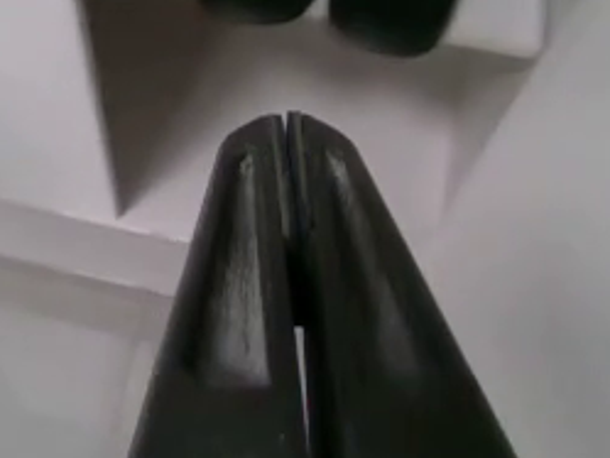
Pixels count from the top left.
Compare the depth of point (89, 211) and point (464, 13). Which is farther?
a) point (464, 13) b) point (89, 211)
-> b)
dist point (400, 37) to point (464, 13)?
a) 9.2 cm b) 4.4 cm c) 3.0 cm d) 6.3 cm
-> b)
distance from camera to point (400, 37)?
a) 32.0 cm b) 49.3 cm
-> b)
